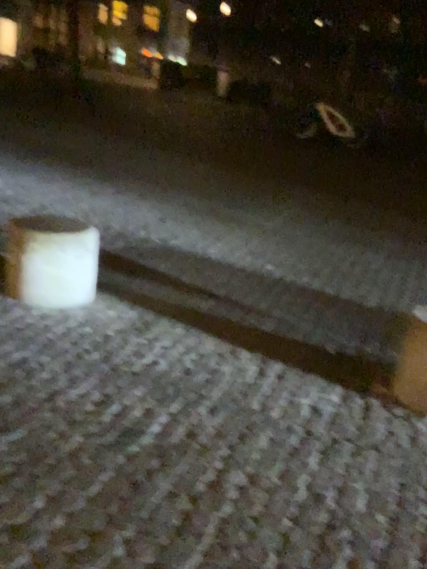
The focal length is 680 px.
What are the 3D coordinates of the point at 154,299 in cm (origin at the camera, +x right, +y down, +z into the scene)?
(-36, 9, 419)

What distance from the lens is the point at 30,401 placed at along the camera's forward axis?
9.10 feet

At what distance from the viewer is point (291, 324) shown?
161 inches

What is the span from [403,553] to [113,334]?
1.92 metres

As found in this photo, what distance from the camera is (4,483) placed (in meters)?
2.21

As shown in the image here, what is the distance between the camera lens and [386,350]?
384cm

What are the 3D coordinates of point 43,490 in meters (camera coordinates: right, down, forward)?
(-0.55, 0.67, 2.21)

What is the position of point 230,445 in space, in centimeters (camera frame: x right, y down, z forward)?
(7, 63, 268)

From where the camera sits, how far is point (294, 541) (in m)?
2.15

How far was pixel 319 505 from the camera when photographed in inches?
93.0

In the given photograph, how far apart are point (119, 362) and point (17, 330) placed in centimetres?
59

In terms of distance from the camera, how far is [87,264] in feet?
12.8

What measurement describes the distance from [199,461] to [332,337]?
1660 mm

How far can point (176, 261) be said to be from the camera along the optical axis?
4991mm

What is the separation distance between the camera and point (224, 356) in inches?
139
